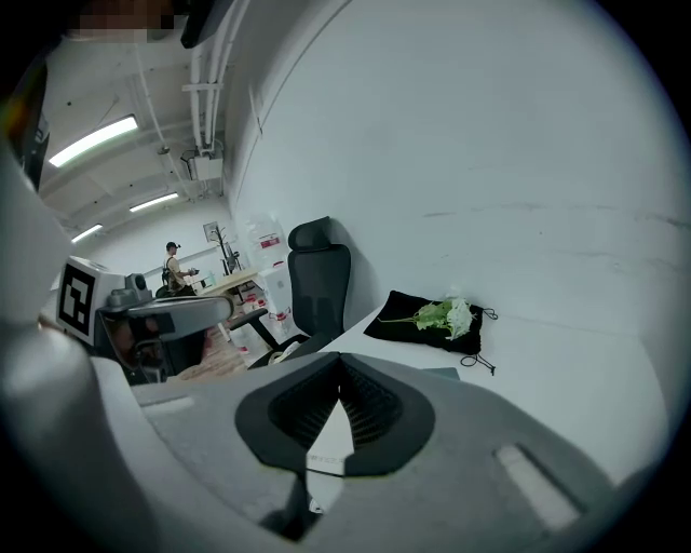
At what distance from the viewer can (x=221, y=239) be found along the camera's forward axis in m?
3.024

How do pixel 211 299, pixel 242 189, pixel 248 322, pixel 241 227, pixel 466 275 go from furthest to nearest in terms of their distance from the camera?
pixel 241 227 → pixel 242 189 → pixel 248 322 → pixel 466 275 → pixel 211 299

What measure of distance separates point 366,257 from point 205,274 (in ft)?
17.203

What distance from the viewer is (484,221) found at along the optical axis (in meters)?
0.340

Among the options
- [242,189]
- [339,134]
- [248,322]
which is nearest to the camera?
[339,134]

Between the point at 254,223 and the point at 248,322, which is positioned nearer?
the point at 248,322

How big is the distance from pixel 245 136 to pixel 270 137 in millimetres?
909

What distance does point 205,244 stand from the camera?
3.964 m

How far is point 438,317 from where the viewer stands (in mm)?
384

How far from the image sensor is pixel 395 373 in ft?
0.247

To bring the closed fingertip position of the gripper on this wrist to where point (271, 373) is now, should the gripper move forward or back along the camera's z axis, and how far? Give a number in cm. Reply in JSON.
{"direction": "back", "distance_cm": 3.3}

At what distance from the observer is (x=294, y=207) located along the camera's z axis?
1.094 metres

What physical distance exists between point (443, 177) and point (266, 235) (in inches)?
53.73

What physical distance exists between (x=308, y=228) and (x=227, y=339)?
212.3 centimetres

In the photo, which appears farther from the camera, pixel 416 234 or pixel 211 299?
pixel 416 234

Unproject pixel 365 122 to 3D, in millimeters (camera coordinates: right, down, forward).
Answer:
(87, -556, 471)

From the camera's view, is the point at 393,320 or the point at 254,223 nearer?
the point at 393,320

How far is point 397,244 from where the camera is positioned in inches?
22.99

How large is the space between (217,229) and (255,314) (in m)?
3.304

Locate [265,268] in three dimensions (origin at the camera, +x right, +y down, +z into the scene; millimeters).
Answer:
(-712, -51, 1438)

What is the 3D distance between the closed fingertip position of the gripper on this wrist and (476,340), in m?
0.385

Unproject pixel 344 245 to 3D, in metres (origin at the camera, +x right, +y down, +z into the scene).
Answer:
(0.015, -0.129, 0.742)

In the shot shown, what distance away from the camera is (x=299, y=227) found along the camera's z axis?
3.073 ft

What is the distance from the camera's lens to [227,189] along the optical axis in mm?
3397

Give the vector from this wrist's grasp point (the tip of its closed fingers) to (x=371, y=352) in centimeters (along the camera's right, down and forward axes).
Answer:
(8.7, 15.7, 30.0)

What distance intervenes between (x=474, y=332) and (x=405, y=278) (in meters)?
0.323

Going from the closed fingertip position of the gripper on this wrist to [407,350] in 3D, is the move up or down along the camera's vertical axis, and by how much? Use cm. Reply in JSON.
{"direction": "down", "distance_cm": 14.4}
